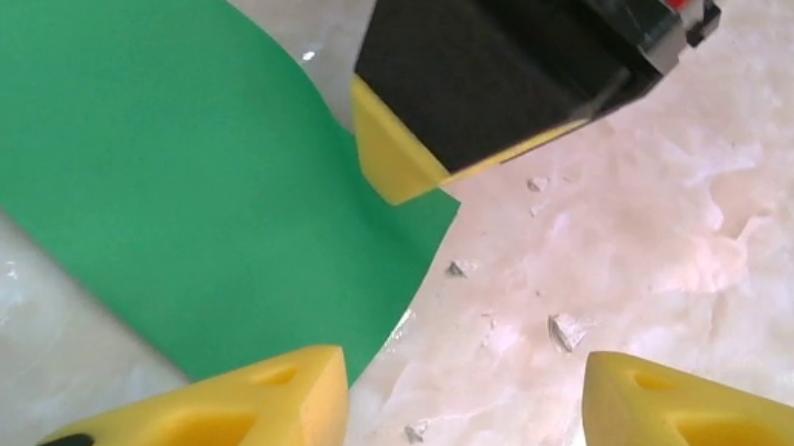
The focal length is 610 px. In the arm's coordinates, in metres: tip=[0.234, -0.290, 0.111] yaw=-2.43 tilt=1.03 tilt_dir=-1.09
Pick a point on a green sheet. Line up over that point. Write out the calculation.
Green sheet: pixel (160, 146)
Where the gripper would land: (342, 438)
Offset right in the picture ≈ -0.069 m
Offset up in the picture ≈ 0.084 m
Picture right, in the arm's axes = (cos(yaw), sin(yaw)) = (cos(-2.43), sin(-2.43)) = (-0.757, -0.653)
Picture up, in the arm's axes = (-sin(yaw), cos(yaw)) = (0.653, -0.757)
Move = offset right × picture right + offset up × picture up = -0.069 × (-0.757, -0.653) + 0.084 × (0.653, -0.757) = (0.107, -0.019) m
Goal = tip + move = (0.234, -0.290) + (0.107, -0.019) = (0.341, -0.309) m
Distance to move = √(0.107² + (-0.019)²) = 0.109 m
Already lined up (within 0.02 m)? 0.109 ≥ 0.02, so no
